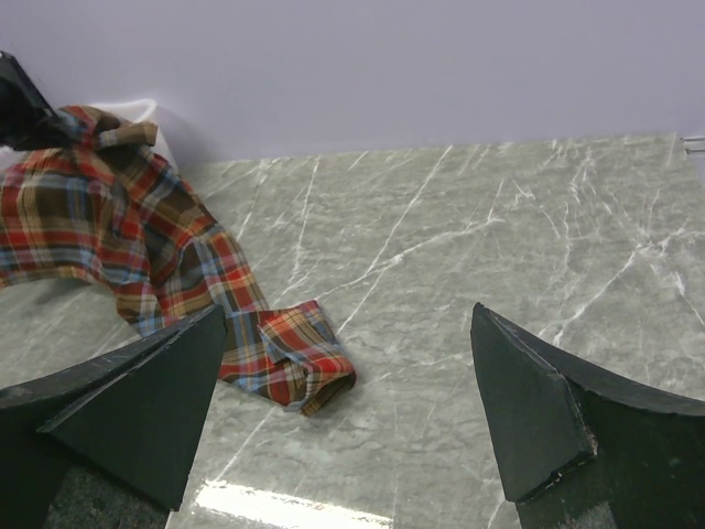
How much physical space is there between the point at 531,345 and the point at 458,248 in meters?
0.46

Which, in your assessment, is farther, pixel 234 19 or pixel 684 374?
pixel 234 19

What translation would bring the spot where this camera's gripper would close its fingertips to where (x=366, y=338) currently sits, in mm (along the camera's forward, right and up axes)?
(338, 11, -67)

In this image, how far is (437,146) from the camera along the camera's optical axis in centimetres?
73.8

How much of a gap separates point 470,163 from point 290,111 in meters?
0.33

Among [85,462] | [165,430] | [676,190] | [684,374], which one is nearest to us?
[85,462]

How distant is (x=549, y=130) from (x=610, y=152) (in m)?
0.10

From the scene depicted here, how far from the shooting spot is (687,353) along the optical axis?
1.292 ft

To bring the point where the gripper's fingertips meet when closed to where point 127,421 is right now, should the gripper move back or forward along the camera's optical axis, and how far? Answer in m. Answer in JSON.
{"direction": "back", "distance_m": 0.061}

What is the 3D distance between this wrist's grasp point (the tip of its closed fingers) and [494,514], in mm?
285

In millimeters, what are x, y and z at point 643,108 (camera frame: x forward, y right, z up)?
(616, 407, 222)

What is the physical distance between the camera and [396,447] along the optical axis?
39.4 cm

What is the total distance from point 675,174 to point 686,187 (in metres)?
0.03

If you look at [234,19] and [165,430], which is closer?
[165,430]

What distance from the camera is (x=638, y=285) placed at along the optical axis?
457 millimetres

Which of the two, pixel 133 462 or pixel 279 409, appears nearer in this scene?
pixel 133 462

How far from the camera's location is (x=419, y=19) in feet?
2.00

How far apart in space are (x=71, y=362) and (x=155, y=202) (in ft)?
0.84

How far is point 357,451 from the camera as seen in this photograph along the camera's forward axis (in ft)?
1.31

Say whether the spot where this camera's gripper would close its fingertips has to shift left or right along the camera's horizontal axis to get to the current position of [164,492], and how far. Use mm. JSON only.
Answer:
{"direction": "left", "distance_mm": 43}

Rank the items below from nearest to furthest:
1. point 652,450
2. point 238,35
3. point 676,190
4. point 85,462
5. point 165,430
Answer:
point 652,450
point 85,462
point 165,430
point 676,190
point 238,35

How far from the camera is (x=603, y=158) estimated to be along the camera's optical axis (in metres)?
0.62

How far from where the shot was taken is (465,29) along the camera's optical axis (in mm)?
604

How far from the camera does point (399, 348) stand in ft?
1.54

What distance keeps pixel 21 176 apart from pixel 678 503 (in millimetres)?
754

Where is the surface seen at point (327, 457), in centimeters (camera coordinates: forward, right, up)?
(40.1, -3.1, -18.2)

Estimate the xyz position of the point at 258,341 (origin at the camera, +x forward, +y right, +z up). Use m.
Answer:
(0.513, -0.122, -0.093)
